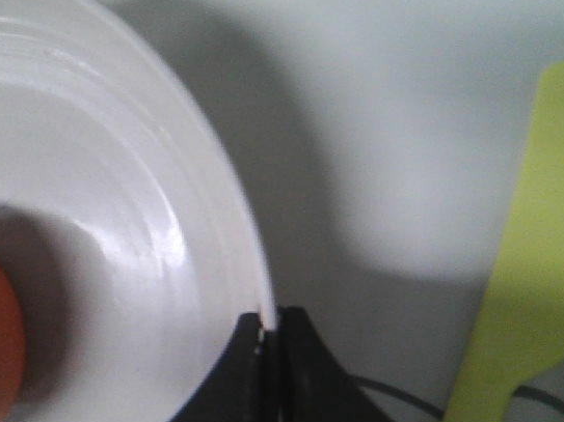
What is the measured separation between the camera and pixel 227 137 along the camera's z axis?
0.538 feet

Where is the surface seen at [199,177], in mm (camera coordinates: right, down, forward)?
(-21, -8, 129)

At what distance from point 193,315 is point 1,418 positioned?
61 millimetres

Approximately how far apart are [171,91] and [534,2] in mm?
98

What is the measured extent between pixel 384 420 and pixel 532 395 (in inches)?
2.67

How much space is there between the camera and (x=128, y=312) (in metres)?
0.145

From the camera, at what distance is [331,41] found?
157mm

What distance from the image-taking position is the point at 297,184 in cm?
15.3

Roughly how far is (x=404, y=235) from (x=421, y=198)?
1.1 cm

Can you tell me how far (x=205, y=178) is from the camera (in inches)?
5.02

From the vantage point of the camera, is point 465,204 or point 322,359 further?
point 465,204

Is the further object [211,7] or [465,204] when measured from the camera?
[211,7]

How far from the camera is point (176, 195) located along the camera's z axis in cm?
13.5

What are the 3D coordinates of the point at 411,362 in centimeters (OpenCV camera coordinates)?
(3.4, 3.9, 13.4)

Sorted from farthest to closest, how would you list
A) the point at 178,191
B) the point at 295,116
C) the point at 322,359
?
the point at 295,116
the point at 178,191
the point at 322,359

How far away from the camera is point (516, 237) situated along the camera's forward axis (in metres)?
0.127

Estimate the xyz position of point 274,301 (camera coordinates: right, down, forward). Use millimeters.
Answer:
(-2, 19, 110)

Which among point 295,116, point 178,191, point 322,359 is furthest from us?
point 295,116

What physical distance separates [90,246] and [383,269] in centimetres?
8.4

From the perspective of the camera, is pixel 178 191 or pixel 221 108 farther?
pixel 221 108

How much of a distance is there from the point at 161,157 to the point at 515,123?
0.092 meters

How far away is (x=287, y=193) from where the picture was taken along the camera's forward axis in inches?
6.06

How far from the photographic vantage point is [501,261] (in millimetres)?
128
